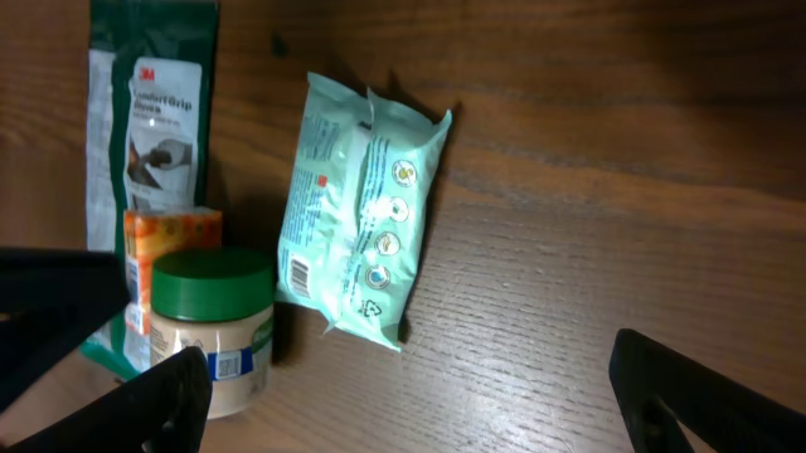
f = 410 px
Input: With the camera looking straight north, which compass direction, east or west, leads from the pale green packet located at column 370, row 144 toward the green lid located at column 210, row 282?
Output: West
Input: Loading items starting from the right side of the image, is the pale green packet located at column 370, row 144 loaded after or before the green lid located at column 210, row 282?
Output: Before
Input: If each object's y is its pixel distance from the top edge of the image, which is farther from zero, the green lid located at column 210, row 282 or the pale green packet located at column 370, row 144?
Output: The green lid
